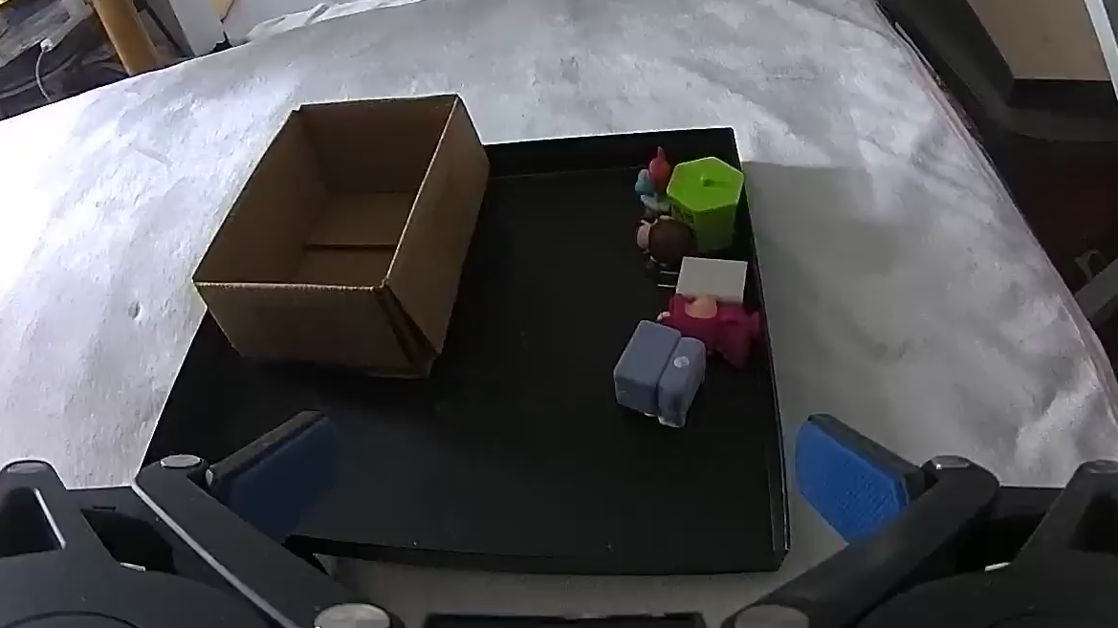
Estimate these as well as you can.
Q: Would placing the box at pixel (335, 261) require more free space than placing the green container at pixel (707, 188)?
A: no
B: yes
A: B
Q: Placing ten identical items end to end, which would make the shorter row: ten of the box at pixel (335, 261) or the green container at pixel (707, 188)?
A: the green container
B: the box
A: A
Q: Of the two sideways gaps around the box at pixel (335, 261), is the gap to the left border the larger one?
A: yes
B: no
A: B
